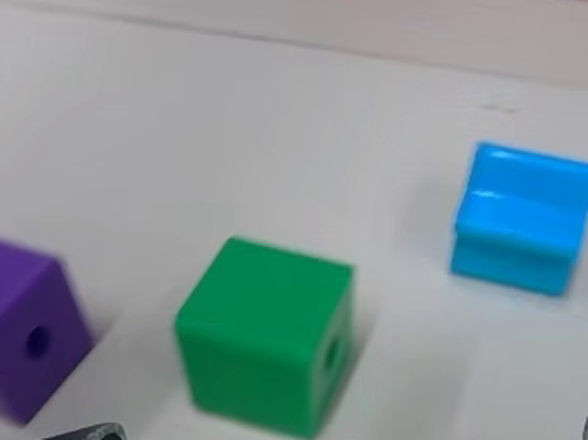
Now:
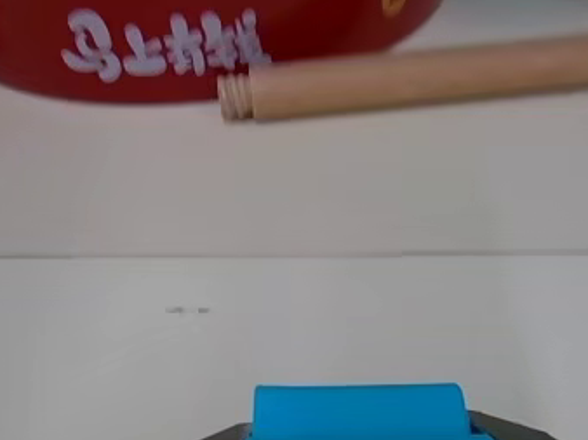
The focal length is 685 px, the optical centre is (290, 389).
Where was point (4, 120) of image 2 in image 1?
out of view
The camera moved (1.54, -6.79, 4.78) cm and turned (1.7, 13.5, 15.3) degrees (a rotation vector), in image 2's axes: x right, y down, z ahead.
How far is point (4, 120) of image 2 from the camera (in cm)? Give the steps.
Same point in image 1: out of view, so can't triangulate
Depth ≈ 23.9 cm
